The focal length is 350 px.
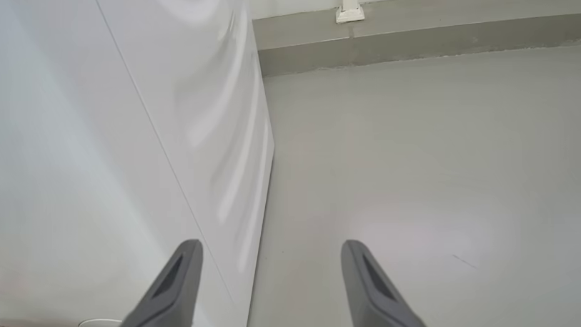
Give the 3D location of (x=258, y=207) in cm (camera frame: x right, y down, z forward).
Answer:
(-5.2, 7.0, 54.8)

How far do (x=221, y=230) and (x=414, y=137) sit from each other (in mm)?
502

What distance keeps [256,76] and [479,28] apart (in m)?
0.640

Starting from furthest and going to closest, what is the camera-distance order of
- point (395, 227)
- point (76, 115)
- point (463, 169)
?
point (463, 169) > point (395, 227) > point (76, 115)

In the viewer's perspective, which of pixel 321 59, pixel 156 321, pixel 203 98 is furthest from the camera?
pixel 321 59

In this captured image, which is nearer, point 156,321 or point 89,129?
point 156,321

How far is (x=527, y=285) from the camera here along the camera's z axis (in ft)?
1.479

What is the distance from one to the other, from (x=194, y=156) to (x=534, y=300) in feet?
1.457

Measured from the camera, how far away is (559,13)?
0.921 m

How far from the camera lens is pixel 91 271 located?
10.37 inches

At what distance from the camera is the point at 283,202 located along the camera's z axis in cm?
62.7

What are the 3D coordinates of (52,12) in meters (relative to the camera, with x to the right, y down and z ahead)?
(-0.106, -0.068, 0.158)

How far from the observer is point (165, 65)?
0.266 meters

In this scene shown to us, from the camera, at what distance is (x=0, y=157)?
0.192 meters

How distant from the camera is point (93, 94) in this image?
181 mm

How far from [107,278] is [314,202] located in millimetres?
401

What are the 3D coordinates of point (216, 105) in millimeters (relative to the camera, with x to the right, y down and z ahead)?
(-80, -60, 380)

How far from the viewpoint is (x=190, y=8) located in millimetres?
328

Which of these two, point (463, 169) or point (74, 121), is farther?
point (463, 169)

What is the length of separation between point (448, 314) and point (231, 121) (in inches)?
14.20

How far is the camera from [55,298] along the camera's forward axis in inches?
11.67

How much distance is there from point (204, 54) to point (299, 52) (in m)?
0.685

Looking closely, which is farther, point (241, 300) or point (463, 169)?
point (463, 169)
